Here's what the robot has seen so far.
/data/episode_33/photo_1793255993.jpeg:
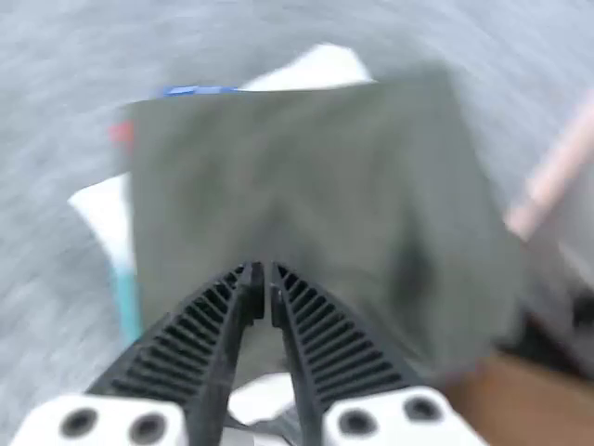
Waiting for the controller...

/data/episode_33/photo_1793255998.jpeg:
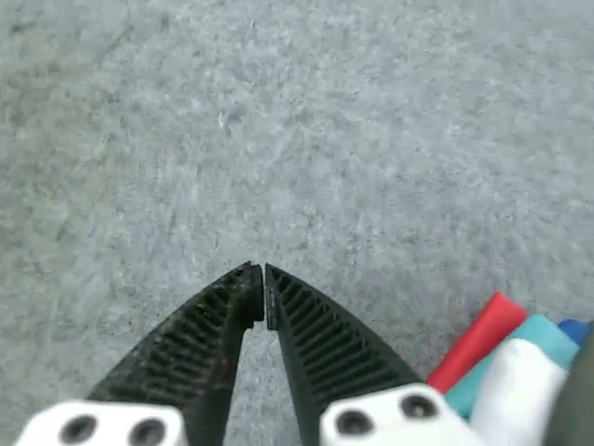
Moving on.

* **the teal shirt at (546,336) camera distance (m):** 0.165
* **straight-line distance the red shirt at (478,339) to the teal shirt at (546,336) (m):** 0.035
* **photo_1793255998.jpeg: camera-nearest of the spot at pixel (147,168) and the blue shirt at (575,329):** blue shirt at (575,329)
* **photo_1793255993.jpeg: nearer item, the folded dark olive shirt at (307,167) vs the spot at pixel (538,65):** folded dark olive shirt at (307,167)
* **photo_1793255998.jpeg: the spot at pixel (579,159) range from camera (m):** 0.261
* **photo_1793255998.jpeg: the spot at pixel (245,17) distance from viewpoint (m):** 0.252
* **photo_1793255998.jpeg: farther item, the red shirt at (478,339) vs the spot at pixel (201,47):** spot at pixel (201,47)
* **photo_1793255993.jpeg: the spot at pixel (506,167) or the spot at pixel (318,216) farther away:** spot at pixel (506,167)
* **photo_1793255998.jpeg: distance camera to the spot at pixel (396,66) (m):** 0.258
